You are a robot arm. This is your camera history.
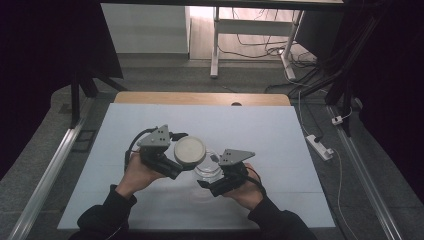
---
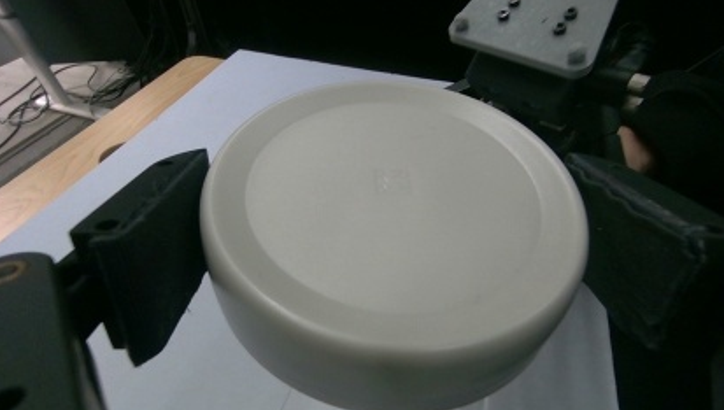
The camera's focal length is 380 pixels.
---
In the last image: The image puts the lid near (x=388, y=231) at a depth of 0.075 m.
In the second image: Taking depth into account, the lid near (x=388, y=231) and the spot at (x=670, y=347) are 0.055 m apart.
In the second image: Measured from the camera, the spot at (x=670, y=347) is 0.068 m away.
